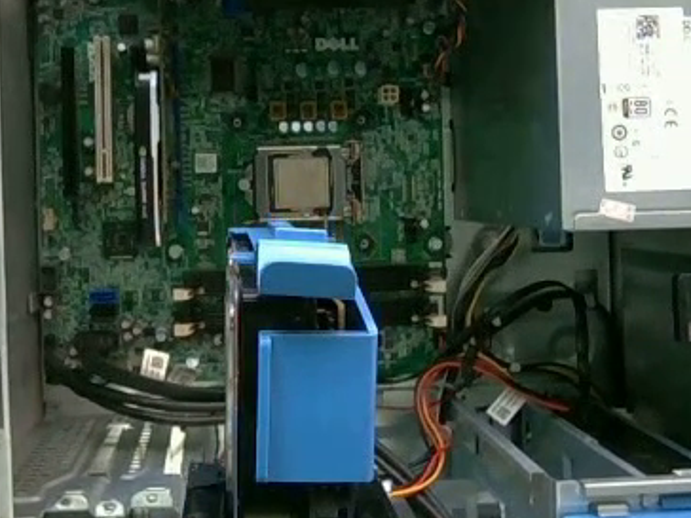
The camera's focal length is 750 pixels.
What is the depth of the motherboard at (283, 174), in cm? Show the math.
True span: about 24.4 cm
Edge pixels: (39, 180), (445, 171)
Span in the image = sqrt((445 - 39)^2 + (180 - 171)^2) = 406 px
Distance from the camera = focal length * true span / span in the image = 750 * 24.4 / 406 = 45.1 cm
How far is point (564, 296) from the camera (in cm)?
46.1
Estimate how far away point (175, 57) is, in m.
0.438
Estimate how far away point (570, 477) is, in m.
0.393
